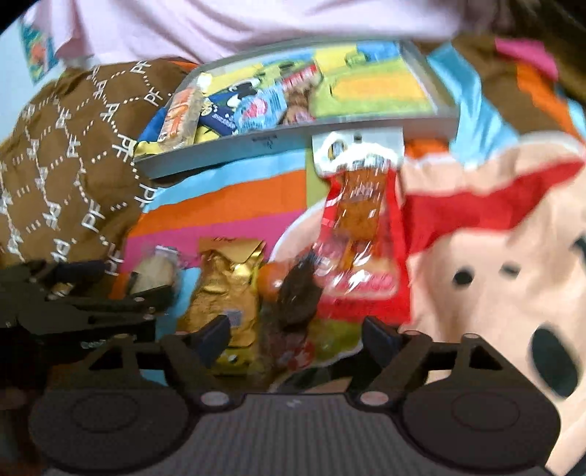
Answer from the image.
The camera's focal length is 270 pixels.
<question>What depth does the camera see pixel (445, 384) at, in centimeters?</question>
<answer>5.7 cm from the camera.</answer>
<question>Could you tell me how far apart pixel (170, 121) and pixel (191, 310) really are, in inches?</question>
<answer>Approximately 8.8 in.</answer>
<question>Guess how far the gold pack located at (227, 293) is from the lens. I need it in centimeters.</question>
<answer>Maybe 19.1 cm.</answer>
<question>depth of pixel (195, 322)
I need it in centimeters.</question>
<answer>It's roughly 18.0 cm from the lens.</answer>
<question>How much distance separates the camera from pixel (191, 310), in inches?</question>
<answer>Pixel (191, 310) sits about 7.3 in away.</answer>
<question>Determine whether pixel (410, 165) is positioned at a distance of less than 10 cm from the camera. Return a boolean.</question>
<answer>False</answer>
